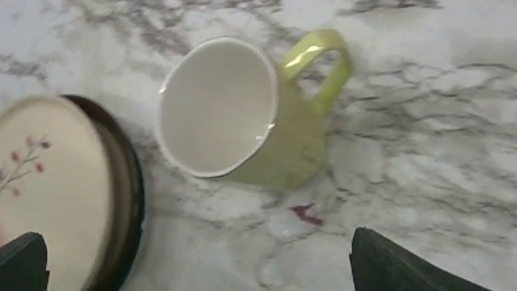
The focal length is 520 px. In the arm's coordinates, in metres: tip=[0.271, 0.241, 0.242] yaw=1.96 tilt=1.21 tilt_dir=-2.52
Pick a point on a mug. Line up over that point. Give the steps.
Mug: at (236, 121)
Where the gripper would land: (392, 281)
Gap right in the picture ≈ -0.071 m
Gap up in the picture ≈ 0.103 m
Picture right, in the arm's axes = (cos(yaw), sin(yaw)) = (cos(1.96), sin(1.96)) = (-0.379, 0.925)
Picture up, in the arm's axes = (-sin(yaw), cos(yaw)) = (-0.925, -0.379)
Move = gap right · picture right + gap up · picture up = -0.071 · (-0.379, 0.925) + 0.103 · (-0.925, -0.379) = (-0.068, -0.105) m
Goal = tip + move = (0.271, 0.241) + (-0.068, -0.105) = (0.203, 0.136) m
Length of the move = √((-0.068)² + (-0.105)²) = 0.125 m
Lined up before the move (within 0.02 m)? 0.125 ≥ 0.02, so no
